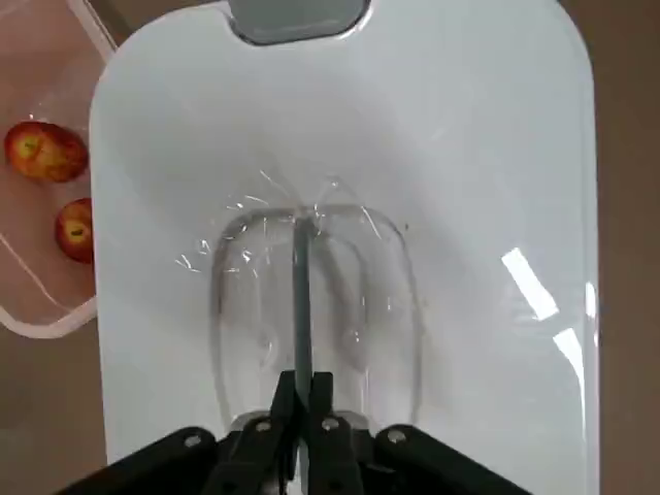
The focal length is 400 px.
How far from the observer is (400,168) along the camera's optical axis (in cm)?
17.4

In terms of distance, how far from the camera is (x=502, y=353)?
167 millimetres

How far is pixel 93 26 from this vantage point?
13.21 inches

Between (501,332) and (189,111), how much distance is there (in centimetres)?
17.1

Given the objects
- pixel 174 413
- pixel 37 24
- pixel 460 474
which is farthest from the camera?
pixel 37 24

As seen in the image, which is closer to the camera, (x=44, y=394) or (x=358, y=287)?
(x=358, y=287)

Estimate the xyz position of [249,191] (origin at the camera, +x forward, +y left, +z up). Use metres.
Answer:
(0.191, 0.039, 0.028)

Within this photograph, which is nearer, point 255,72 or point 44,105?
point 255,72

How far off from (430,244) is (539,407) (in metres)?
0.081

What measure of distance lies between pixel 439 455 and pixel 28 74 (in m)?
0.460

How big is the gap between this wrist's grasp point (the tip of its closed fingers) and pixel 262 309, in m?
0.051

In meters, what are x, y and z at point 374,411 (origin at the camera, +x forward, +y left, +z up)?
(0.183, -0.020, -0.075)

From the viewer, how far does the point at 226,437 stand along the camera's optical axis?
0.343 ft

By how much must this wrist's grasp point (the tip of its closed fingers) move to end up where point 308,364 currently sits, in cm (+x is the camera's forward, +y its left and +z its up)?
(0.3, 0.0, 0.9)

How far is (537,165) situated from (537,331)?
0.068 meters

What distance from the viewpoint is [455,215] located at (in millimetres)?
170

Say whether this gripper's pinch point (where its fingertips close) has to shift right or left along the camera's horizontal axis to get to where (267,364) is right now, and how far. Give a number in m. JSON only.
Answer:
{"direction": "left", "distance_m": 0.022}

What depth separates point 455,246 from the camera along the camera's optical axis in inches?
6.74

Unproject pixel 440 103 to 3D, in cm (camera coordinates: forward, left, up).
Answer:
(16.7, -4.6, 6.1)

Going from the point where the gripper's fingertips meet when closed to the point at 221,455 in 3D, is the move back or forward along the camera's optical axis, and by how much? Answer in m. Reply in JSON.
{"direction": "back", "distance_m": 0.055}

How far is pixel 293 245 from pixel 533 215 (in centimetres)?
10.4

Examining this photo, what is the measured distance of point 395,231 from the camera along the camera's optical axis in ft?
0.589

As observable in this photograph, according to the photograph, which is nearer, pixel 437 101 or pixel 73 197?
pixel 437 101

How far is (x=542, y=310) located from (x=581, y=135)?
7.2 centimetres

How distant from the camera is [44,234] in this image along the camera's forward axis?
1.282 ft

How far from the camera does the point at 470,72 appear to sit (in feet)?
0.535

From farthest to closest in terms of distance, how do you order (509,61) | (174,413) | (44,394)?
(44,394)
(174,413)
(509,61)
